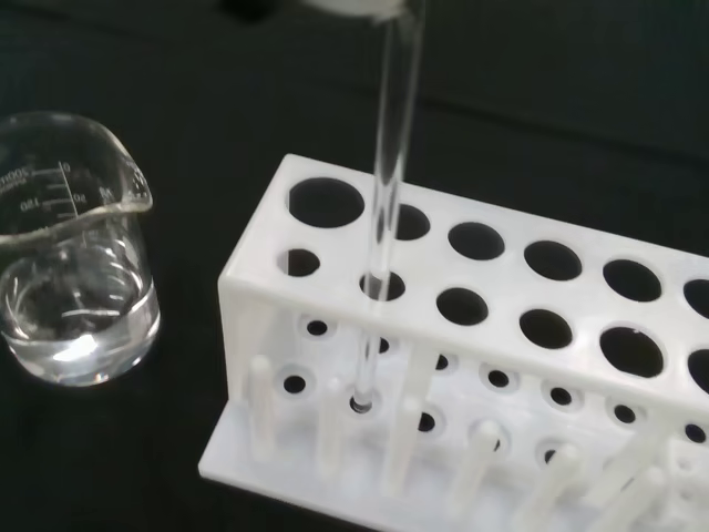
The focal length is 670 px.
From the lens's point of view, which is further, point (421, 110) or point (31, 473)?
point (421, 110)

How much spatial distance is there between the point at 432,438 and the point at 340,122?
224mm

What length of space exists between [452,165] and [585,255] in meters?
0.175

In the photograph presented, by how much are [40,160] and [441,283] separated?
167 millimetres

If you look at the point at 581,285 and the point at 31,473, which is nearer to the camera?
the point at 581,285

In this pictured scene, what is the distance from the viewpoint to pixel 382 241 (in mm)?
217

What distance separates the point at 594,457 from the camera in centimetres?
29.1

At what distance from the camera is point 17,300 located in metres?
0.266

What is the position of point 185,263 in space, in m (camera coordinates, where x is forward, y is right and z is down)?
(0.346, -0.088, -0.002)

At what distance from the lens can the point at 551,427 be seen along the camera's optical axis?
0.297 metres

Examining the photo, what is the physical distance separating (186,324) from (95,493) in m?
0.085

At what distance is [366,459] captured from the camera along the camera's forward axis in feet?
0.913

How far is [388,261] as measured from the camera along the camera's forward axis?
8.91 inches

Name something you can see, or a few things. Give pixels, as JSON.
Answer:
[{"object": "thin clear glass rod", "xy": [382, 222]}]

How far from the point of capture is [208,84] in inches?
17.51

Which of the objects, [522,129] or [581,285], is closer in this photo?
[581,285]

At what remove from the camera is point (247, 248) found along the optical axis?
0.239 m

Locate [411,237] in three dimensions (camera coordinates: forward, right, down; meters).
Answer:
(0.257, 0.020, -0.011)
